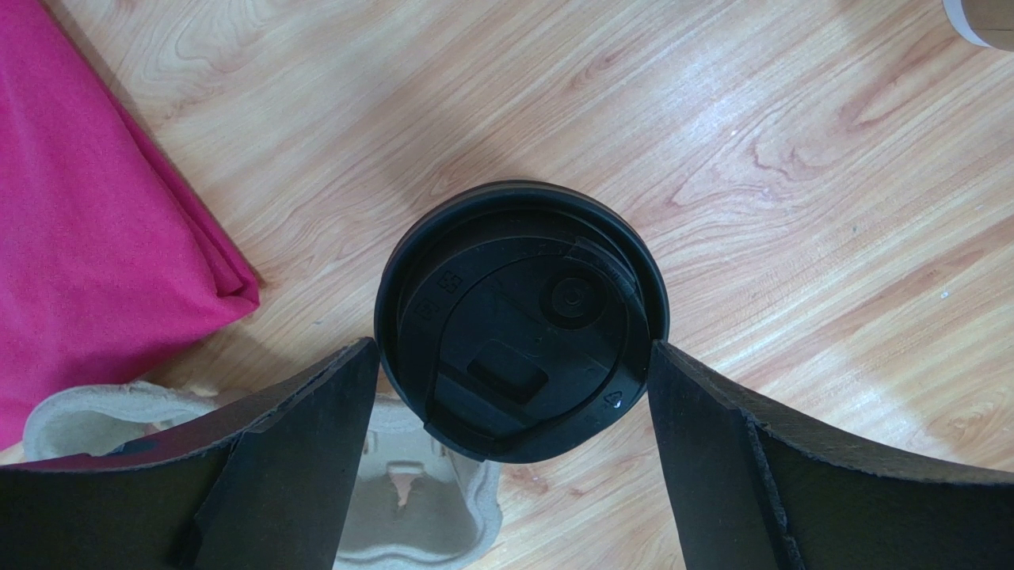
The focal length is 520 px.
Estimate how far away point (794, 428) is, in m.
0.085
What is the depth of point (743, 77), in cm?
21.4
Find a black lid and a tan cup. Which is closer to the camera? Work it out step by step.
Black lid: pixel (523, 315), depth ≈ 13.8 cm
Tan cup: pixel (987, 34), depth ≈ 19.8 cm
Depths: 13.8 < 19.8
Answer: black lid
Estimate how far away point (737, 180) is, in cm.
23.1
